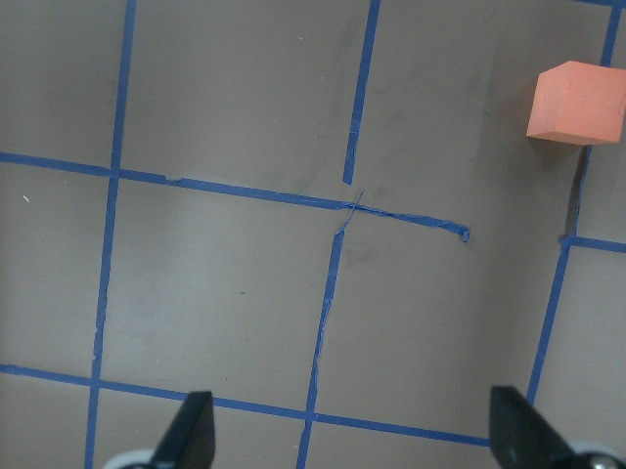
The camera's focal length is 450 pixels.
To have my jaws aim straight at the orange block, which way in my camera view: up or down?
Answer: up
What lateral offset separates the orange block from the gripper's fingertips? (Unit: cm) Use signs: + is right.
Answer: 22.0
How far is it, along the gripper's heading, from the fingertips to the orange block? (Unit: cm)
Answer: 25.9
